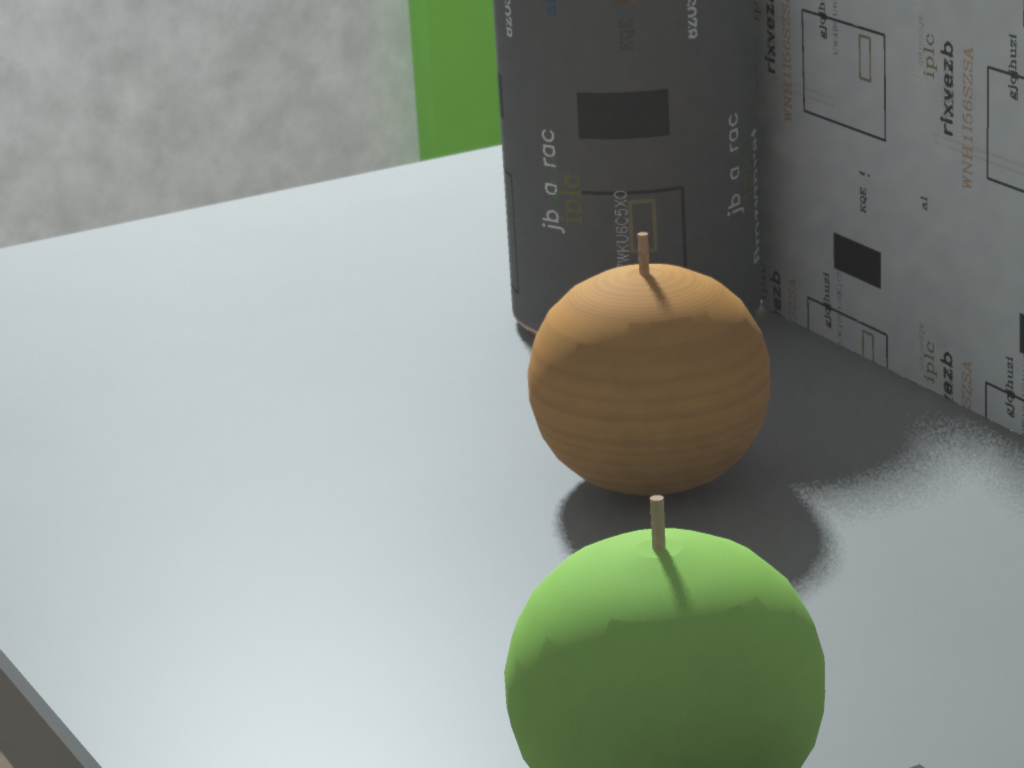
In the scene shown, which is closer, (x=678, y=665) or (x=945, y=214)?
(x=678, y=665)

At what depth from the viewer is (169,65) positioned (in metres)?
3.424

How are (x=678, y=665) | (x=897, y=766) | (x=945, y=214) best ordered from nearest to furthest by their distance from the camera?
(x=678, y=665) → (x=897, y=766) → (x=945, y=214)

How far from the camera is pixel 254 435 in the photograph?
69.2 centimetres

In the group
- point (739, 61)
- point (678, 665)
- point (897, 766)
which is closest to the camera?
point (678, 665)

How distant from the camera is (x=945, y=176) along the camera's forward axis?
26.15 inches

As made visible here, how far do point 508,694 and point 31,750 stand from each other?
139 mm

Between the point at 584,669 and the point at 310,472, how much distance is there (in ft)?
0.711

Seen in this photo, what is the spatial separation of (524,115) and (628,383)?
137 mm

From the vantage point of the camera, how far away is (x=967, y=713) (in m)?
0.525

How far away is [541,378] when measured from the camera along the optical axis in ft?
2.045

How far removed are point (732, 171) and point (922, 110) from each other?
0.072 m

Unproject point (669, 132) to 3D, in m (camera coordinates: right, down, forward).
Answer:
(0.043, -0.069, 0.707)

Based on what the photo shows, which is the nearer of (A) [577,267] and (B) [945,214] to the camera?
(B) [945,214]

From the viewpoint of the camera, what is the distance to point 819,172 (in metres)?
0.718

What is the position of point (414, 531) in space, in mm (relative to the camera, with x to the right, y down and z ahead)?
(-24, 36, 627)

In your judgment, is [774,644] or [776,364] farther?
[776,364]

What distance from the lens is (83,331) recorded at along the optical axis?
78.1 cm

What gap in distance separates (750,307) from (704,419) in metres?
0.138

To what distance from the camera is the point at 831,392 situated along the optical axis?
2.285 feet

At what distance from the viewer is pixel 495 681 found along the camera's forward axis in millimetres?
550

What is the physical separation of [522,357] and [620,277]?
11.5cm

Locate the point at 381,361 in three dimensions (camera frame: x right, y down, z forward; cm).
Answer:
(-3.8, -0.6, 74.0)
